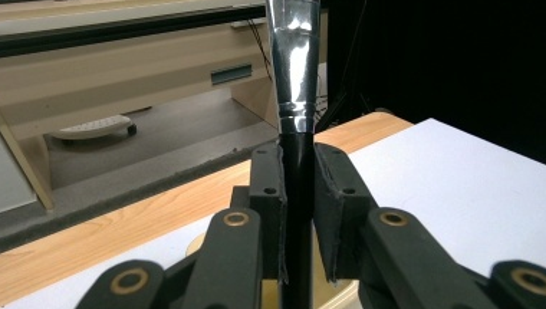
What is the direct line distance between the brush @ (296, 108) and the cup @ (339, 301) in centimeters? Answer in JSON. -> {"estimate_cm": 10.5}
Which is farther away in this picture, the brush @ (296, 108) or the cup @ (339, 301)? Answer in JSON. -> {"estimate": "cup"}
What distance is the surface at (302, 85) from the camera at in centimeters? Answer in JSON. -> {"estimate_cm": 8.8}
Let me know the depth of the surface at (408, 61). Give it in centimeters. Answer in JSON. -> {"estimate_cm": 127.2}
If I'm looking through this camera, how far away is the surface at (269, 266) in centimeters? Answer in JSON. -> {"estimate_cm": 7.7}
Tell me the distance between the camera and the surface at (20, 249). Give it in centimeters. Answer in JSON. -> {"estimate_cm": 33.6}
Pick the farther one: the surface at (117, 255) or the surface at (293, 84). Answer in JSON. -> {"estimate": "surface at (117, 255)"}
